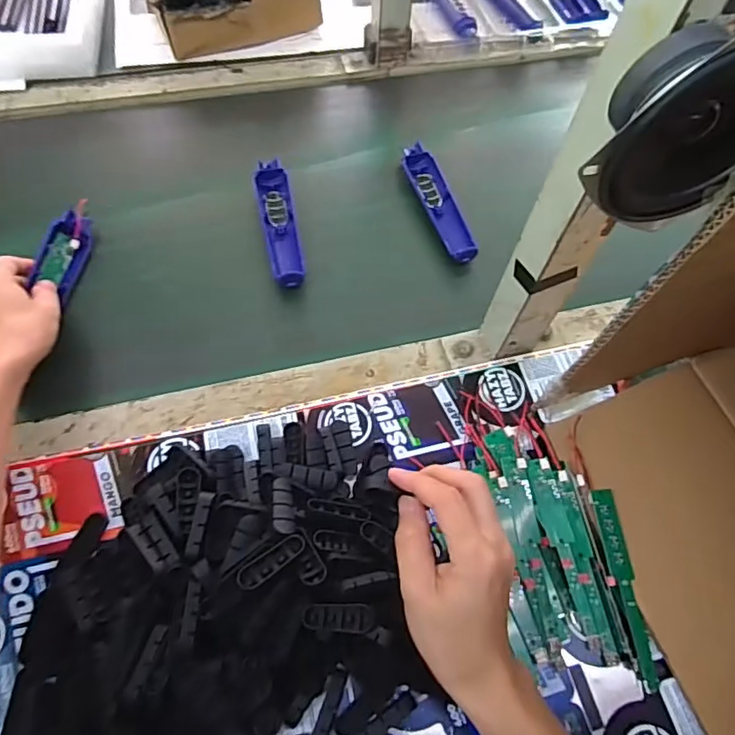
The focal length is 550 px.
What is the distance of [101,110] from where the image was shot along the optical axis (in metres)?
0.659

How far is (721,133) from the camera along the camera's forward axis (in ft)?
0.809

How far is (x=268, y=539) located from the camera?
38.8cm

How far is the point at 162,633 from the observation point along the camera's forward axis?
366mm

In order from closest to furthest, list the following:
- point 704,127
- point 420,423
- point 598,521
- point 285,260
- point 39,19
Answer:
point 704,127 < point 598,521 < point 420,423 < point 285,260 < point 39,19

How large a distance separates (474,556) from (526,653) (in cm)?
13.5

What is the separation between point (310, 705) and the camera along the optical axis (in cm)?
39.0

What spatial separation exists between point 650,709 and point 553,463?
0.589ft

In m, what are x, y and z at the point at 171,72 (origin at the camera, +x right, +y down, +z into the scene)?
(-0.249, -0.377, 0.692)

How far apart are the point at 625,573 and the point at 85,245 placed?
22.85 inches

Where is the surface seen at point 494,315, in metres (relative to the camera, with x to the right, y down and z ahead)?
(0.118, -0.049, 0.500)

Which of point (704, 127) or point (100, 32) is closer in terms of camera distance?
point (704, 127)

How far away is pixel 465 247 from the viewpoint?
0.570m

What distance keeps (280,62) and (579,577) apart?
2.278ft

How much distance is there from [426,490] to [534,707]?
0.145 meters

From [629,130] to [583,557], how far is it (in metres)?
0.323

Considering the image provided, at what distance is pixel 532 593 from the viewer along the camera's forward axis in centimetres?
41.4

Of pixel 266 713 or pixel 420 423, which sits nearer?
pixel 266 713

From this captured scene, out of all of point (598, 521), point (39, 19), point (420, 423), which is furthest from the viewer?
point (39, 19)

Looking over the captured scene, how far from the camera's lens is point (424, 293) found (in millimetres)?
594

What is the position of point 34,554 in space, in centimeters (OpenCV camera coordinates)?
(-24.9, 14.0, 42.3)

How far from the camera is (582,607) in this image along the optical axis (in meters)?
0.413

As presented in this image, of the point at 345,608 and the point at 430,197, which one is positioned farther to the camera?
the point at 430,197
